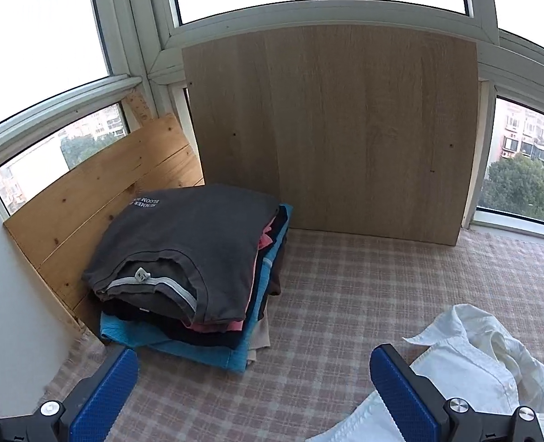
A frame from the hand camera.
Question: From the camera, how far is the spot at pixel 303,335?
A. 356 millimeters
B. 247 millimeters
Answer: A

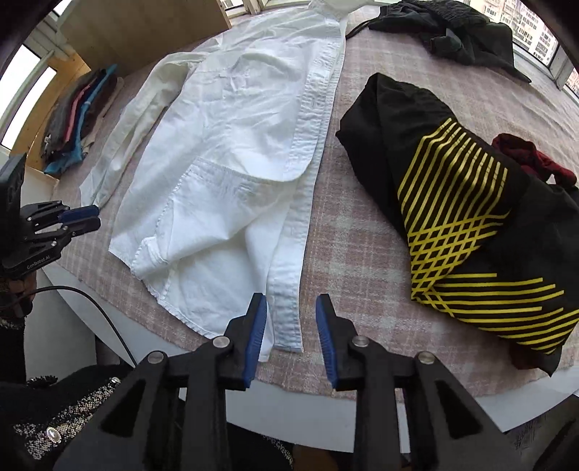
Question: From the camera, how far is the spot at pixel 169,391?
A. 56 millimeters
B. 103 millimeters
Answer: A

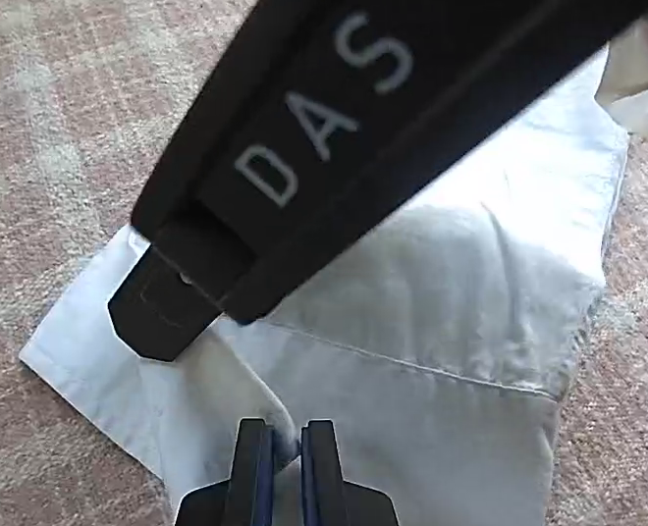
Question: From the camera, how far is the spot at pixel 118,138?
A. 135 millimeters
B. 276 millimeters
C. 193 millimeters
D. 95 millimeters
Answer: C

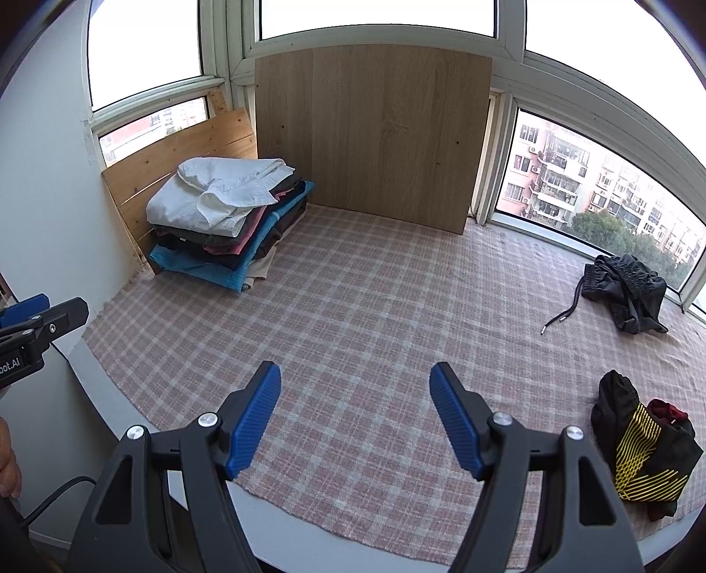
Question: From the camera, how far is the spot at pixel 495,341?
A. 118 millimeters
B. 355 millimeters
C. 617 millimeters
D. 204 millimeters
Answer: B

